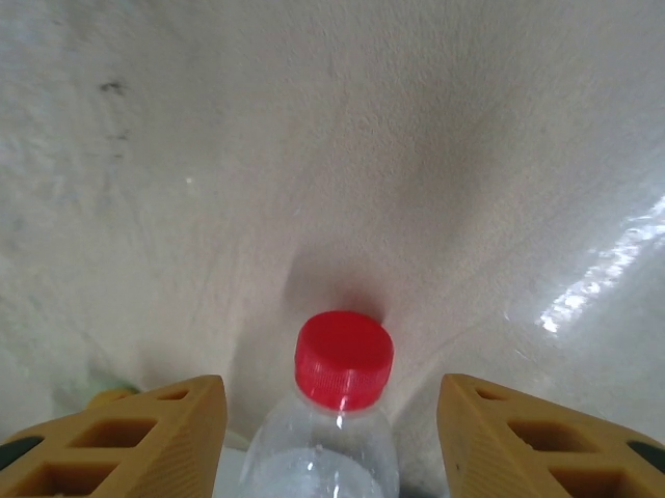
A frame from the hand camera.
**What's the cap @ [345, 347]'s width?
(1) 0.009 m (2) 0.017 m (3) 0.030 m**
(3) 0.030 m

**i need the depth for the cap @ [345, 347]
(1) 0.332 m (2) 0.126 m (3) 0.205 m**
(2) 0.126 m

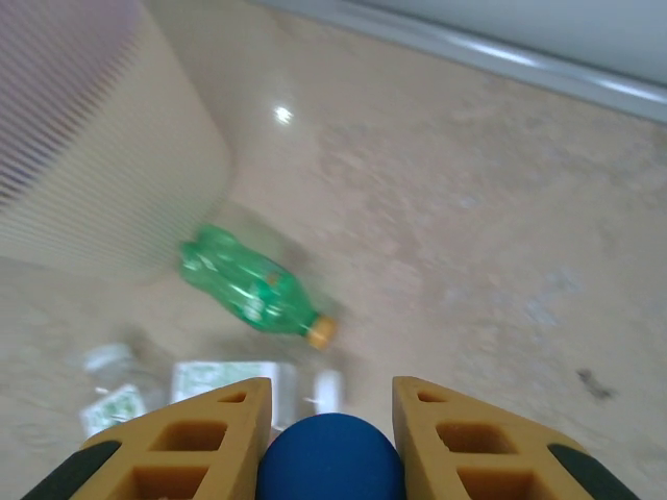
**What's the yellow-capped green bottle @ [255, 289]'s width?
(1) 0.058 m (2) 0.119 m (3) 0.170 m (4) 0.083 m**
(1) 0.058 m

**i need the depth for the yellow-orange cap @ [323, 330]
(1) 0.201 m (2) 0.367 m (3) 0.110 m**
(2) 0.367 m

